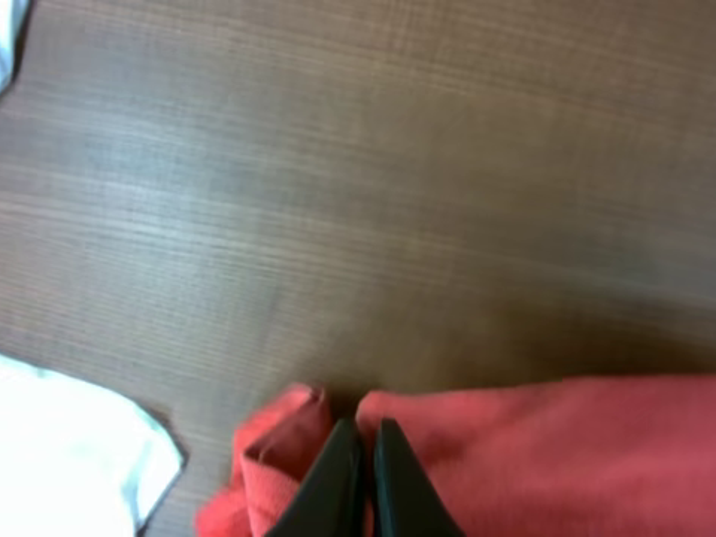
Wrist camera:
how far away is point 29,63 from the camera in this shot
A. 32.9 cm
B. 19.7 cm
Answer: B.
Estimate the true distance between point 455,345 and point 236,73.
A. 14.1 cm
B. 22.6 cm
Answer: A.
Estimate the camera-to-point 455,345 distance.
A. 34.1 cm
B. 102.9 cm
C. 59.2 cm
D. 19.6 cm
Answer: D.
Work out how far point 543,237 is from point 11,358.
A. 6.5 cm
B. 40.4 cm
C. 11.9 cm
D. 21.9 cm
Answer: D.
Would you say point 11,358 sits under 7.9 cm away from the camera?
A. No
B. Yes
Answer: A.
